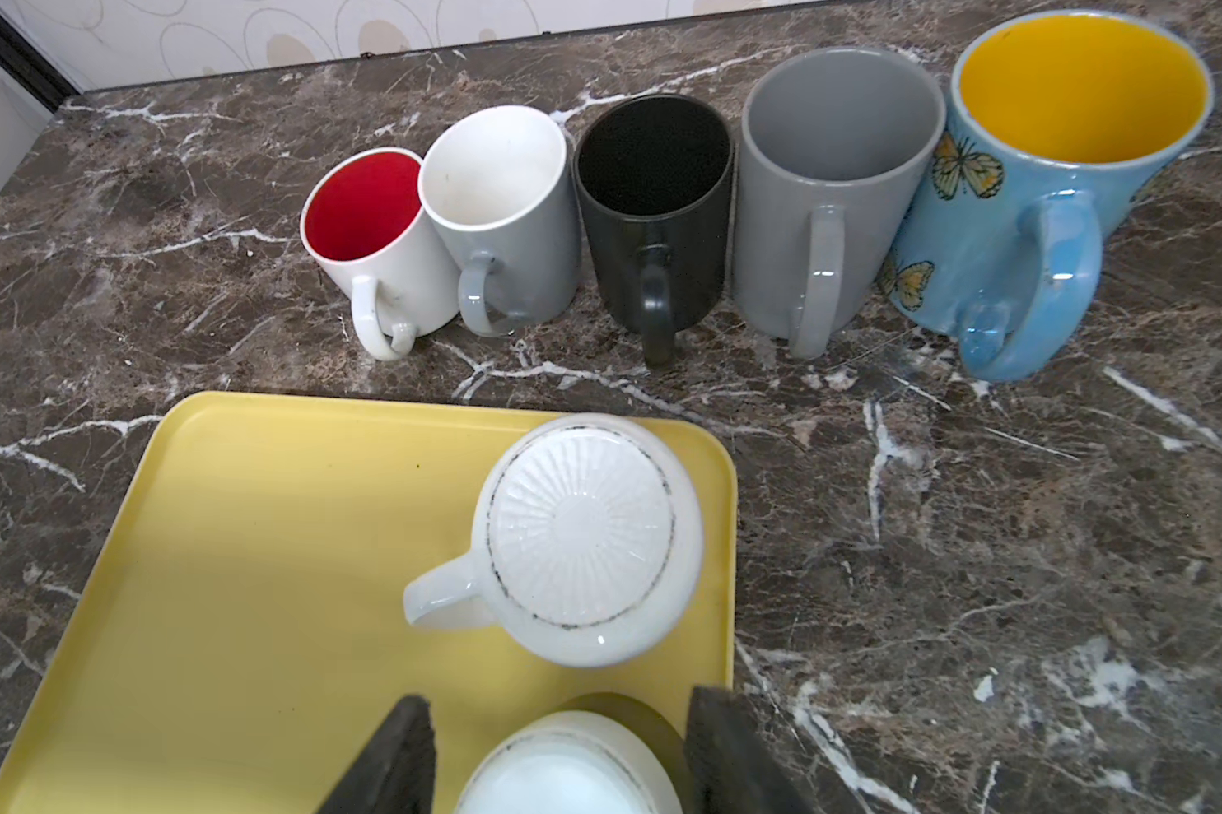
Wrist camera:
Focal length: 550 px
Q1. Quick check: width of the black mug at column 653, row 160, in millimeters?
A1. 71 mm

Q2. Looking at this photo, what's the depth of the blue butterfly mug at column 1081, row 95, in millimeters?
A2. 242 mm

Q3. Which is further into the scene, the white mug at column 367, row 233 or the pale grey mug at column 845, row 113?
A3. the white mug

